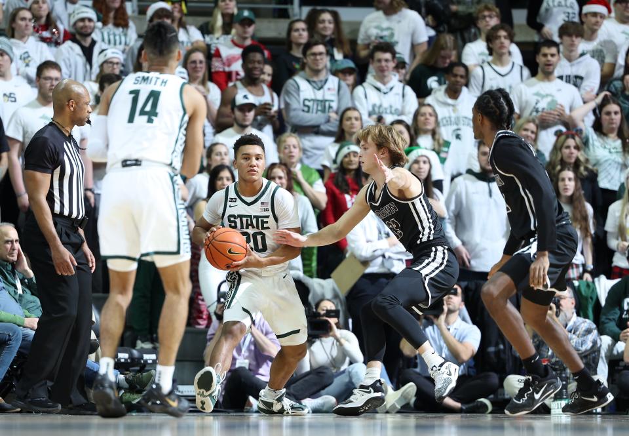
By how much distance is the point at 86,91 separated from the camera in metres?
13.2

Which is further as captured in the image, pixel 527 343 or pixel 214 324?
pixel 214 324

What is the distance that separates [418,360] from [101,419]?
28.6 ft

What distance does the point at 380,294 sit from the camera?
1347cm

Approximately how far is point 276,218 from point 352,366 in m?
4.03

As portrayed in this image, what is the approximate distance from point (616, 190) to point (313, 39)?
439 centimetres

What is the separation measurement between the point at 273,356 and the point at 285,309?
13.5ft

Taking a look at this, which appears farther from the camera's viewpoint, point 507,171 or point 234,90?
point 234,90

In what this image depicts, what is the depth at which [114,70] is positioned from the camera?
2252 cm

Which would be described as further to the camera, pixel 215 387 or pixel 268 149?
pixel 268 149

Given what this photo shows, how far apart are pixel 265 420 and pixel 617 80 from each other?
1534 centimetres

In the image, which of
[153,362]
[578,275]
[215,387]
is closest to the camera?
[215,387]

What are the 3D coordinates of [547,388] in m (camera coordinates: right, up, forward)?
(1.69, -1.23, 13.50)

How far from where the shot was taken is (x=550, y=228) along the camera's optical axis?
505 inches

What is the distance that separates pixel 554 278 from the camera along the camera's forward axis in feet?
43.3

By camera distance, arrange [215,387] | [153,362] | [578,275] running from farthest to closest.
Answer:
[578,275], [153,362], [215,387]

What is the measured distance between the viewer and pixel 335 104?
2381cm

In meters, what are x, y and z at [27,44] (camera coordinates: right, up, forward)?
(-3.64, 2.19, 23.59)

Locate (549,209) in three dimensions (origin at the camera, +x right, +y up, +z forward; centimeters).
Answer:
(162, 6, 1286)

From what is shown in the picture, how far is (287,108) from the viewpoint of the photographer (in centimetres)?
2372

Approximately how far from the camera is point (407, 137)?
21.4m

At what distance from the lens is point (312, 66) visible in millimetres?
23844

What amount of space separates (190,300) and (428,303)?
6.60 m
